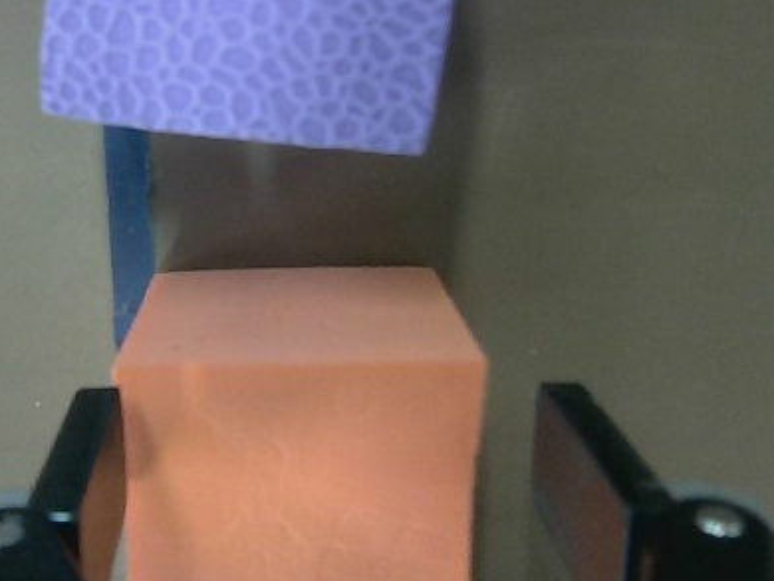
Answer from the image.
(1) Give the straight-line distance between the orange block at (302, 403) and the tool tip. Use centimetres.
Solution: 1.2 cm
